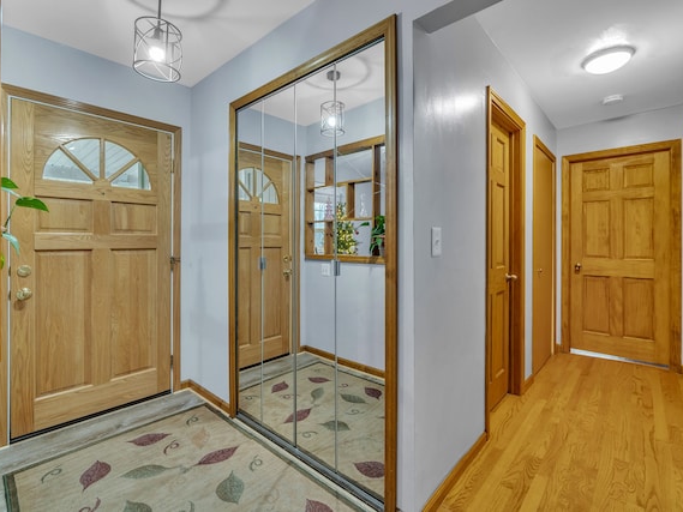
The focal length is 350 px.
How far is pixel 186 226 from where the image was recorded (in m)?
2.75

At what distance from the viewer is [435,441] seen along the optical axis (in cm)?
165

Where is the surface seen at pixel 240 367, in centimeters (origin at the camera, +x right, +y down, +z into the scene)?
(-69, 75, 235)

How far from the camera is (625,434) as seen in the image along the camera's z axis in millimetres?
2292

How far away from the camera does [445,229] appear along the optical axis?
1.73 meters

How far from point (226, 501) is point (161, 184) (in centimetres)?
213

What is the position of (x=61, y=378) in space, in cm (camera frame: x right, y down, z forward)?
(-181, 79, 221)

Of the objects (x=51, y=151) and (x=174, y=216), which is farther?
(x=174, y=216)

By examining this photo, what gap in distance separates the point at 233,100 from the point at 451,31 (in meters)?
1.43

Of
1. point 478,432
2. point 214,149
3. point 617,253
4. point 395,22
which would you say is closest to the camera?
point 395,22

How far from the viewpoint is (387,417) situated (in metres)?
1.55

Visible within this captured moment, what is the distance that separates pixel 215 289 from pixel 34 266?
1080 millimetres

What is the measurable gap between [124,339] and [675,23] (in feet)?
13.1

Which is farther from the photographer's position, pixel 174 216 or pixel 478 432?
pixel 174 216

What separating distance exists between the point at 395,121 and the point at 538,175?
2.39m

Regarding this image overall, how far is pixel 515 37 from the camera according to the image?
2.22 meters

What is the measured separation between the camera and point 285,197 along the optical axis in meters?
2.11

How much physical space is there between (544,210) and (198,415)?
354 cm

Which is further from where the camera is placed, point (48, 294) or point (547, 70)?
point (547, 70)

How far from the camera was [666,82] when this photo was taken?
2.83 m

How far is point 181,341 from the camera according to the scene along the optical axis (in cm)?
275

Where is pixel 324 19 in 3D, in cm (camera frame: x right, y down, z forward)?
(-9, -121, 180)

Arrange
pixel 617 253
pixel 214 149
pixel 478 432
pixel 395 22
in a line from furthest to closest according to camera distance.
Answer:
1. pixel 617 253
2. pixel 214 149
3. pixel 478 432
4. pixel 395 22
